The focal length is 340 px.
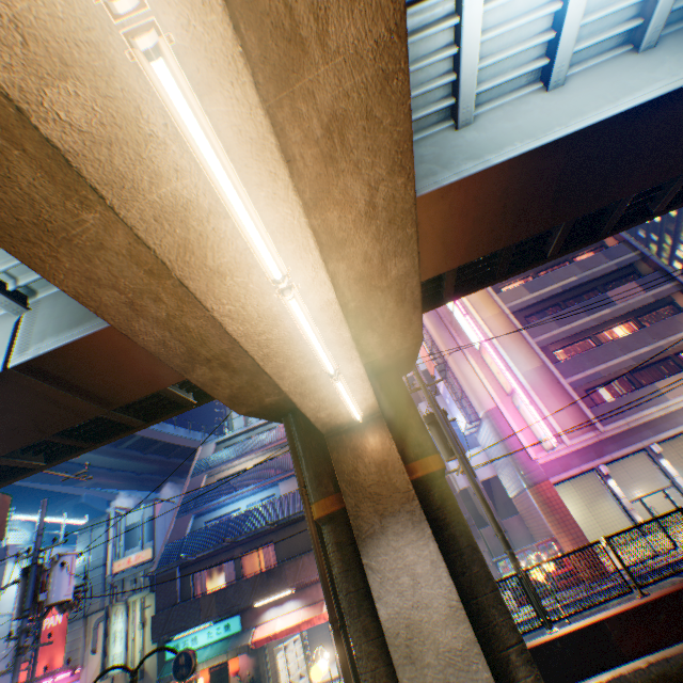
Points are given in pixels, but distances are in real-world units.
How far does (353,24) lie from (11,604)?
35.2 metres

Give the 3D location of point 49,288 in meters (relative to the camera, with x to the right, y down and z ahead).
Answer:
(-5.53, -1.00, 6.47)

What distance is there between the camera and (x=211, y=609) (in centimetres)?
1794

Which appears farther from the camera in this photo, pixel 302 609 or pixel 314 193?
pixel 302 609

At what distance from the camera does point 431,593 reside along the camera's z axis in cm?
635

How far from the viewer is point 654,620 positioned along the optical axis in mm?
7523

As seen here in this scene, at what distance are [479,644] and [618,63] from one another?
35.2 feet

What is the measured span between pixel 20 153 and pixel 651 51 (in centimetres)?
953

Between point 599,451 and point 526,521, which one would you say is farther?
point 526,521

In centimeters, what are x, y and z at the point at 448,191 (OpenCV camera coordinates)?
(177, -247, 564)

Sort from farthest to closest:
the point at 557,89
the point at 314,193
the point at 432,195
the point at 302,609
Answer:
the point at 302,609
the point at 557,89
the point at 432,195
the point at 314,193

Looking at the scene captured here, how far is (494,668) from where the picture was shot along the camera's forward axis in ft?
19.5

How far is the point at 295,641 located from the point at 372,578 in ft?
65.5

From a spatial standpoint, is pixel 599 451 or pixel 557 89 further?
pixel 599 451

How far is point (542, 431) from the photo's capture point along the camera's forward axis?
18.0m

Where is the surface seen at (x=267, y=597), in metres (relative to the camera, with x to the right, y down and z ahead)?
(-3.84, 13.24, 17.69)

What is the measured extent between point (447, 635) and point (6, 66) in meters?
8.79

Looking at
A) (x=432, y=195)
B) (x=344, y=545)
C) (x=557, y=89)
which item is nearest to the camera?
(x=432, y=195)

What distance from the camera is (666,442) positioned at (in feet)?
79.4

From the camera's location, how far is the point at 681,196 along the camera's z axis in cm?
1076

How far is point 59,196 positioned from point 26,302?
457 centimetres

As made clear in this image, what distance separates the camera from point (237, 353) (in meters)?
5.88

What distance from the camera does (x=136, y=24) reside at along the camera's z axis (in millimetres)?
2088
